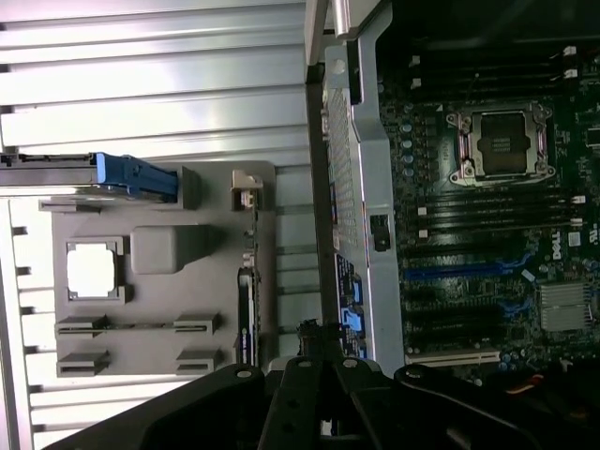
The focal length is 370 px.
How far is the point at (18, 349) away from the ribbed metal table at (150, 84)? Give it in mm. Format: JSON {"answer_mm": 296}
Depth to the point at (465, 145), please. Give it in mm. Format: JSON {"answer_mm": 343}
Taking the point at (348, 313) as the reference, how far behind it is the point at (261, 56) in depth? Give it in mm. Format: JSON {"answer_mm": 116}
